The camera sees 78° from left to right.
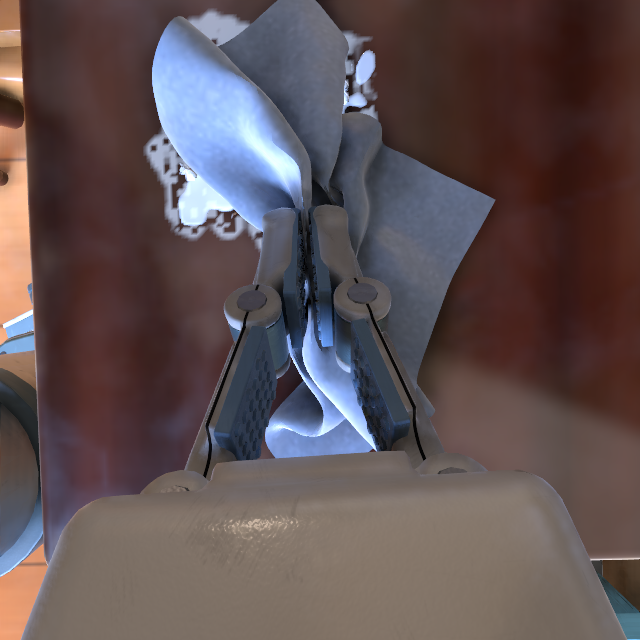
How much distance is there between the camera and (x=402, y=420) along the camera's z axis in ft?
0.253

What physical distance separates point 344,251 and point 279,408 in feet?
0.227

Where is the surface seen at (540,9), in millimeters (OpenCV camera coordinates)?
(85, -120, 152)

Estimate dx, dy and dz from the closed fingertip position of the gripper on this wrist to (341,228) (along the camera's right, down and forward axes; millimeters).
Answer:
(11, -9, -9)

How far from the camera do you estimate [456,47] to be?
153 mm

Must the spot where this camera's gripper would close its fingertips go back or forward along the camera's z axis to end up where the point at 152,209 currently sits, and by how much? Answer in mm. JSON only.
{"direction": "forward", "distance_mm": 20}

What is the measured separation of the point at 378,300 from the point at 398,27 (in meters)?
0.121

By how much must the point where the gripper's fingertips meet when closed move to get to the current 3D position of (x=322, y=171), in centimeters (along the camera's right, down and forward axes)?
(0.5, -3.2, 0.6)

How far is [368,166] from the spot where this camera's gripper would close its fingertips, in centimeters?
4.5

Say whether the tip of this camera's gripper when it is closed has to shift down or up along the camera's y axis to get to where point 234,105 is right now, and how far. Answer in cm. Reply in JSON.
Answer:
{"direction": "up", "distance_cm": 4.9}

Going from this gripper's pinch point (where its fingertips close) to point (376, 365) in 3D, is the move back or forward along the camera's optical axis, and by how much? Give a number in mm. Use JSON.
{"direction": "back", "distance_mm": 48}

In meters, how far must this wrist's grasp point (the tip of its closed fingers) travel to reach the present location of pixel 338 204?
0.027

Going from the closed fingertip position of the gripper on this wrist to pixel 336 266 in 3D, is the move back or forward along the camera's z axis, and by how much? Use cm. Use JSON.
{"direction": "back", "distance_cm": 2.4}

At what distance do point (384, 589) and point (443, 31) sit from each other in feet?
0.600

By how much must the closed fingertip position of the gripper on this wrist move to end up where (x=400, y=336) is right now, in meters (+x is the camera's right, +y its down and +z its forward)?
(0.033, 0.027, 0.008)

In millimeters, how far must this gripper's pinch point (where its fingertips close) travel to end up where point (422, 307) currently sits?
46

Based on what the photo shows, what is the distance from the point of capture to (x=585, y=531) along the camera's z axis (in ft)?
0.516

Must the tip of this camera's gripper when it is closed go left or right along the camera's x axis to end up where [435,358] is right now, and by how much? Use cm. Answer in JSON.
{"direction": "right", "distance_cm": 5.0}

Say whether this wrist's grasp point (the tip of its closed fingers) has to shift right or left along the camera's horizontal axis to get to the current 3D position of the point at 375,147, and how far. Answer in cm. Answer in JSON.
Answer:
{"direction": "right", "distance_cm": 2.5}

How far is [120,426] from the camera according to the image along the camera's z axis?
0.516 feet
